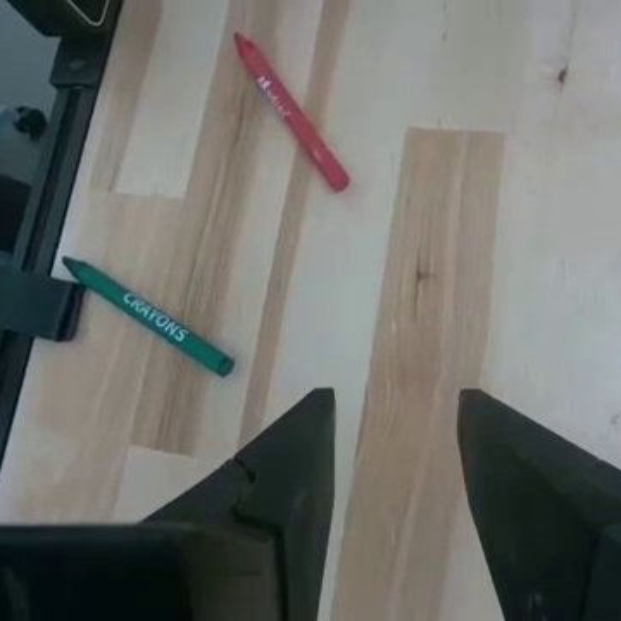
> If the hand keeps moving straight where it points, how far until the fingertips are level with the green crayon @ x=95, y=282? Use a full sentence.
Only counting the approach direction, the green crayon is forward of the fingertip plane by 12.0 cm.
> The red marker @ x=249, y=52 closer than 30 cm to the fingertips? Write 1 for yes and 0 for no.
1
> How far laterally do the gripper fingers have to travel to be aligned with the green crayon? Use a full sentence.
Measured sideways from the fingers, the position of the green crayon is 11.1 cm left.
